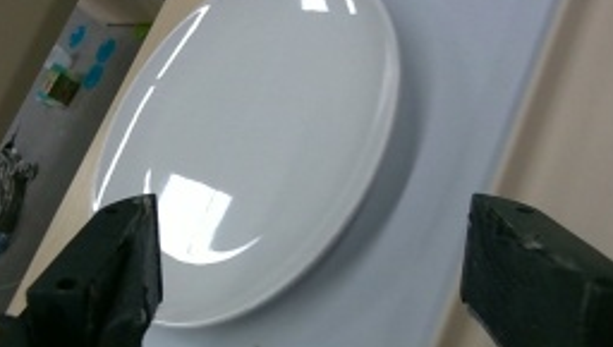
(1) Quick one: depth of the point at (x=271, y=195) (cm)?
Solution: Approximately 24.6 cm.
(2) I want to know how far the plate at (x=257, y=135) is from the camera. Use cm.
Solution: The depth is 26.9 cm.
(3) For this image, determine the depth of the point at (x=463, y=17). Use cm.
Solution: The camera is 22.8 cm from the point at (x=463, y=17).
(4) how far away is the point at (x=259, y=240) from the camera in this shot
Use cm.
Solution: That's 23.8 cm.
(5) Say the depth of the point at (x=578, y=94). Use cm.
Solution: 18.5 cm or so.
(6) Estimate how far the plate at (x=257, y=135) lies from the point at (x=322, y=156) in the physical scene. Use cm.
Solution: Roughly 4.6 cm in a straight line.
(7) does the point at (x=34, y=120) sit closer to the lens than the point at (x=195, y=142) does
Solution: no
(8) Please give distance of the point at (x=259, y=240) from the point at (x=271, y=195). Use cm.
Solution: 2.3 cm
